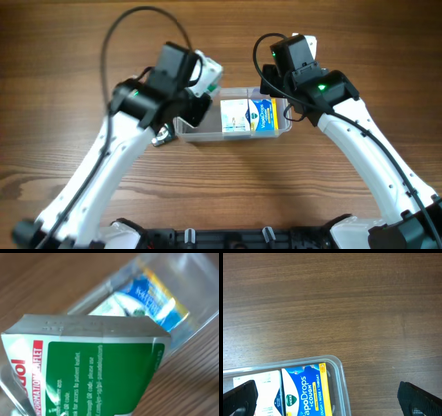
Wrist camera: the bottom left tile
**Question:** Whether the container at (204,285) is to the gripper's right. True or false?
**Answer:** True

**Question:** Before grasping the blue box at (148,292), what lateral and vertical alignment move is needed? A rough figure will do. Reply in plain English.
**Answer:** To center the blue box at (148,292) on the tool axis, the gripper moves 4 in right and 1 in up.

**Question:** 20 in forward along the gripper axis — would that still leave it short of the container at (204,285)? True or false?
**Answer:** False

